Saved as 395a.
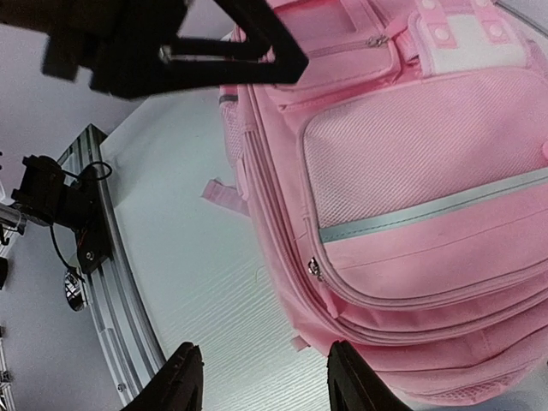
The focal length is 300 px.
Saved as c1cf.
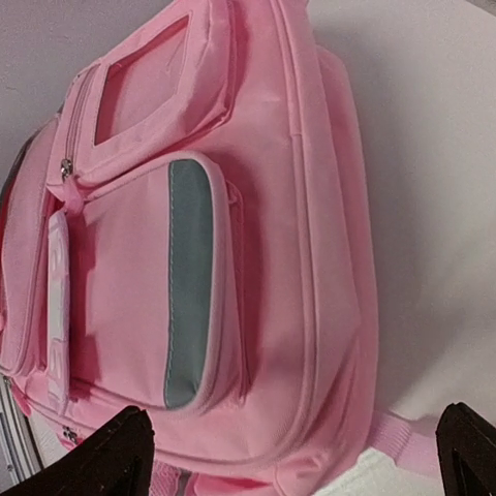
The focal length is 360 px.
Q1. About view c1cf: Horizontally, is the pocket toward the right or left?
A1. left

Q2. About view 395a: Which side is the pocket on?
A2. right

